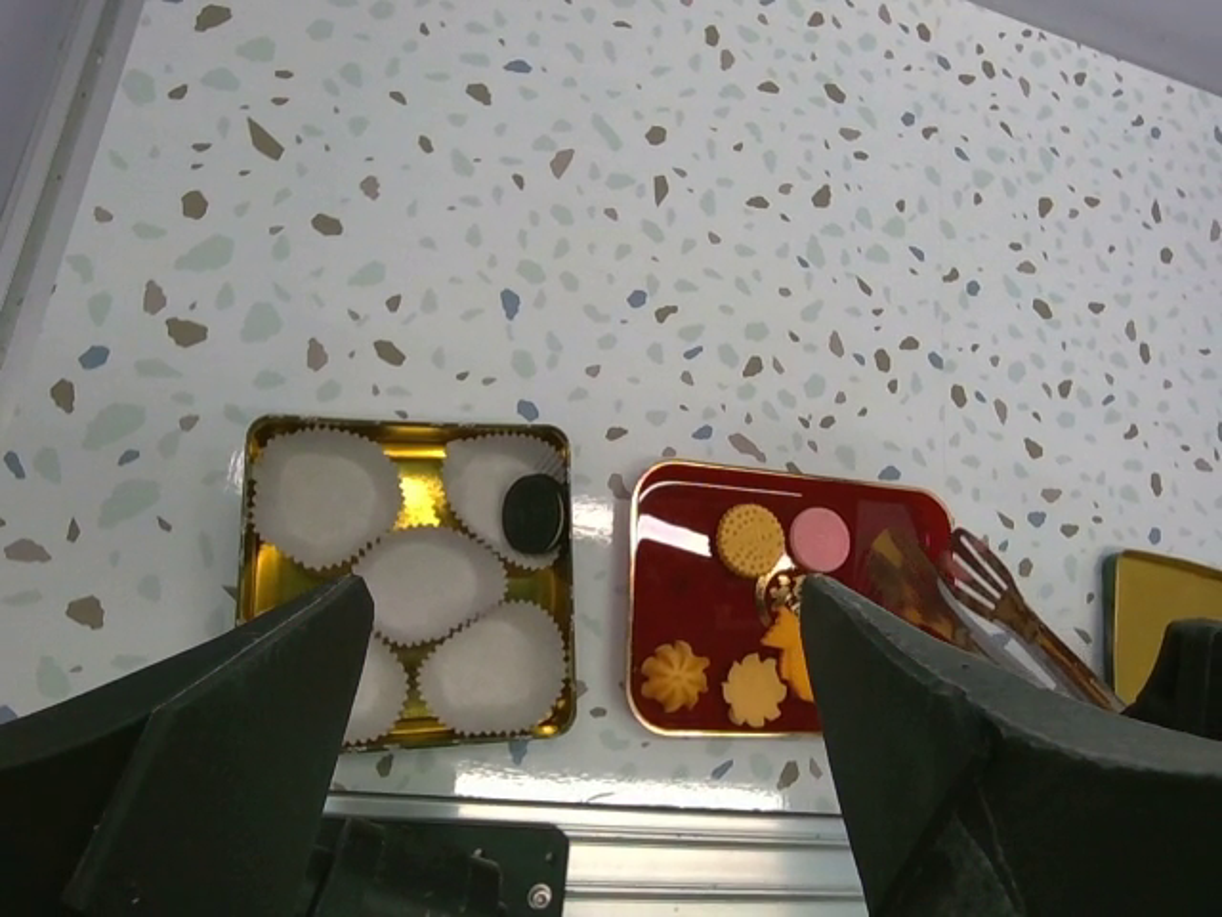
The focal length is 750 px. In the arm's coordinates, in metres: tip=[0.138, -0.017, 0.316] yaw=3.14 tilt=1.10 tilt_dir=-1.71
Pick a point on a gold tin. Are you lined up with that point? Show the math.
Gold tin: pixel (411, 501)
Spot straight below the gripper: (467, 622)
Gap right in the image ≈ -0.034 m
Gap up in the image ≈ 0.067 m
Image right, in the arm's axes = (cos(yaw), sin(yaw)) = (cos(3.14), sin(3.14)) = (-1.000, 0.002)
Image up, in the arm's axes = (-sin(yaw), cos(yaw)) = (-0.002, -1.000)
Move = gap right × image right + gap up × image up = -0.034 × (-1.000, 0.002) + 0.067 × (-0.002, -1.000) = (0.034, -0.067) m
New position = tip + move = (0.138, -0.017) + (0.034, -0.067) = (0.172, -0.084) m
Length of the move = √(0.034² + (-0.067)²) = 0.075 m
Lined up (within 0.02 m)? 0.075 ≥ 0.02, so no
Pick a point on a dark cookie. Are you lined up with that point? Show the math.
Dark cookie: pixel (531, 511)
Spot straight below the gripper: (467, 622)
Gap right in the image ≈ 0.033 m
Gap up in the image ≈ 0.063 m
Image right, in the arm's axes = (cos(yaw), sin(yaw)) = (cos(3.14), sin(3.14)) = (-1.000, 0.002)
Image up, in the arm's axes = (-sin(yaw), cos(yaw)) = (-0.002, -1.000)
Move = gap right × image right + gap up × image up = 0.033 × (-1.000, 0.002) + 0.063 × (-0.002, -1.000) = (-0.033, -0.063) m
New position = tip + move = (0.138, -0.017) + (-0.033, -0.063) = (0.105, -0.080) m
Length of the move = √((-0.033)² + (-0.063)²) = 0.071 m
Lined up (within 0.02 m)? 0.071 ≥ 0.02, so no
